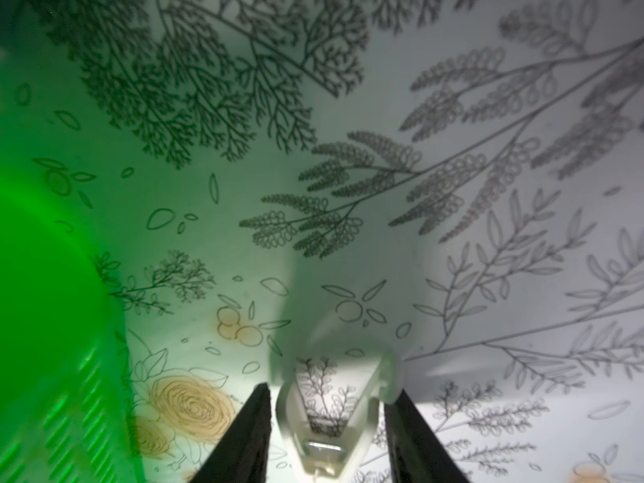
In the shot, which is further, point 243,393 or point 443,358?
point 243,393

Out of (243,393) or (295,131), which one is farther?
(243,393)

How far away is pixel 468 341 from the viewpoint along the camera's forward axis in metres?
0.081

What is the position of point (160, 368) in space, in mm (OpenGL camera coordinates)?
(-64, -47, -107)

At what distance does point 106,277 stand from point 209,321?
0.037 meters

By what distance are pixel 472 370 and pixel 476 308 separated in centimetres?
2.3

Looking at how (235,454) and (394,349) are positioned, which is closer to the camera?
(235,454)

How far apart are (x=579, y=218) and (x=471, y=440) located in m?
0.081

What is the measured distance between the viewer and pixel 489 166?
0.062m

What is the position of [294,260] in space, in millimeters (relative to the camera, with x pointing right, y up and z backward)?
(-8, -5, -79)

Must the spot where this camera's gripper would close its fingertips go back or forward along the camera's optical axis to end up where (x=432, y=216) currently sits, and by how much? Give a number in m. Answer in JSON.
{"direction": "back", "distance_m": 0.027}

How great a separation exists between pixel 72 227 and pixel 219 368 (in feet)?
0.213

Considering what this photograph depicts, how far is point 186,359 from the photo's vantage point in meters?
0.102

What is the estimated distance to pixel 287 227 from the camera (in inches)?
2.95

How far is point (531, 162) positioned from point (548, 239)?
20mm

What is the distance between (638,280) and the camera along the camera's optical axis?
0.067 meters

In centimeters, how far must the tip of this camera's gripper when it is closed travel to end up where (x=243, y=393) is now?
3.4

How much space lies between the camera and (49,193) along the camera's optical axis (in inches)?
3.24

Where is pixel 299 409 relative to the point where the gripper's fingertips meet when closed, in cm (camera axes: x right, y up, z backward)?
(-1.0, -0.9, -0.8)

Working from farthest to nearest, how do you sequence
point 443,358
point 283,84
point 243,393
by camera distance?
1. point 243,393
2. point 443,358
3. point 283,84

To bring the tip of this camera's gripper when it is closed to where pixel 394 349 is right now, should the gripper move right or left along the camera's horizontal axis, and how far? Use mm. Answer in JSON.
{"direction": "right", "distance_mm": 22}

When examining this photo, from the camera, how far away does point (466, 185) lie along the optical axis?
64 millimetres

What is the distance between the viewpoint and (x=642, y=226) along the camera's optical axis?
0.203 ft

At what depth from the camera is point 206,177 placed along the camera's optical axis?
0.073m

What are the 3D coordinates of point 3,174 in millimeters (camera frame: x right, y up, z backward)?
(-93, 18, -80)

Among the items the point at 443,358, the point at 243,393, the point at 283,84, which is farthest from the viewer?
the point at 243,393

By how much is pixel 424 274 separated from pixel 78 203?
104 mm
